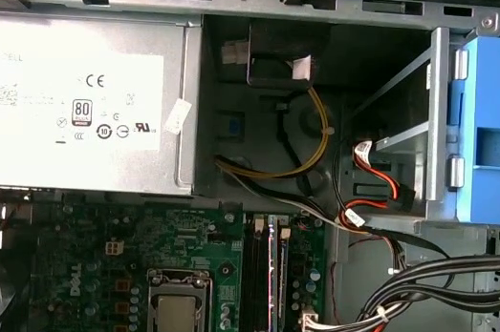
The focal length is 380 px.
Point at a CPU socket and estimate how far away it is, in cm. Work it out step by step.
Pixel: (179, 293)
Opposite edges: (148, 310), (206, 312)
Size in pixels = √((206 - 148)² + (312 - 310)²) = 58 px
True size ≈ 4.6 cm
Depth = focal length · true size / size in pixels = 380 · 4.6 / 58 = 30.1 cm
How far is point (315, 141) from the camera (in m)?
0.32
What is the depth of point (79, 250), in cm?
30.7
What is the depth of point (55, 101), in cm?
16.8
